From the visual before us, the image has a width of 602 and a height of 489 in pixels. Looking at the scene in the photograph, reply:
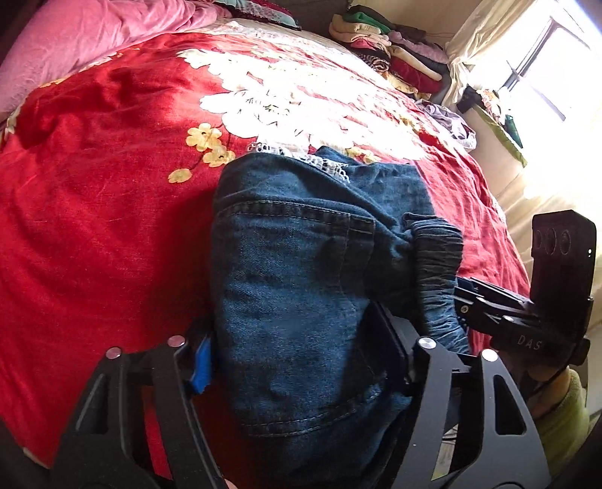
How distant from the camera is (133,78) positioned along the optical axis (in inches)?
5.83

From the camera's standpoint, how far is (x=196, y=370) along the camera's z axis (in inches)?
2.47

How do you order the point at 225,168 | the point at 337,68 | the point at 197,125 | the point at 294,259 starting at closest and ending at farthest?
the point at 294,259, the point at 225,168, the point at 197,125, the point at 337,68

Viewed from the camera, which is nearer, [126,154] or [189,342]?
[189,342]

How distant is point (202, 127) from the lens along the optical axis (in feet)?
0.521

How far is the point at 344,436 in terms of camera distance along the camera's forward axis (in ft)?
0.225

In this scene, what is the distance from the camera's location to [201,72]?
0.639 ft

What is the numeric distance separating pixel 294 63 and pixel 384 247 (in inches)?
17.17

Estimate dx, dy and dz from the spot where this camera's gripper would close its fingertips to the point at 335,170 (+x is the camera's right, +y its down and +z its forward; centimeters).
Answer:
(2.3, -8.0, 1.3)

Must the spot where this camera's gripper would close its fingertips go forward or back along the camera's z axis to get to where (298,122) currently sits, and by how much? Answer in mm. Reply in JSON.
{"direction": "forward", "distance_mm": 83}

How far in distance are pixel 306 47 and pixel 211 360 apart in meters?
0.870

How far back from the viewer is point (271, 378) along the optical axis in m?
0.072

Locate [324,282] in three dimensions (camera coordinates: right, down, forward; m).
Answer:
(0.010, 0.018, 0.098)

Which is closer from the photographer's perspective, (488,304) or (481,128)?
(488,304)

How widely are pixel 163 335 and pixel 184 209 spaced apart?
0.236 feet

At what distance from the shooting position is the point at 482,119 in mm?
1227

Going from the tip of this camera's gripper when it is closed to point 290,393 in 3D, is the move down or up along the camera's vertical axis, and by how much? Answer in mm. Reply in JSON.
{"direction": "down", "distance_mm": 21}

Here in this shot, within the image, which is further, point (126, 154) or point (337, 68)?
point (337, 68)

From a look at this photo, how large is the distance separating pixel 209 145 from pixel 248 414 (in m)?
0.169

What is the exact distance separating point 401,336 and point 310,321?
0.120 feet

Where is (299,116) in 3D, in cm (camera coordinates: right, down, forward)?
(-0.1, -13.2, 22.2)

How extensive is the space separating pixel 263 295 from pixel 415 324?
0.076 metres

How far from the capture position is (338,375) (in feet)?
0.265

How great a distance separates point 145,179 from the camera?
121 millimetres

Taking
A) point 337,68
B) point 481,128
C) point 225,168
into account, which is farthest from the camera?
point 481,128

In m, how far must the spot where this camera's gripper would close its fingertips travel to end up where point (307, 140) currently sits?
0.148

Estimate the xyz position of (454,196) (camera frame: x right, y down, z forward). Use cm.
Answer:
(22.5, -6.4, 28.0)
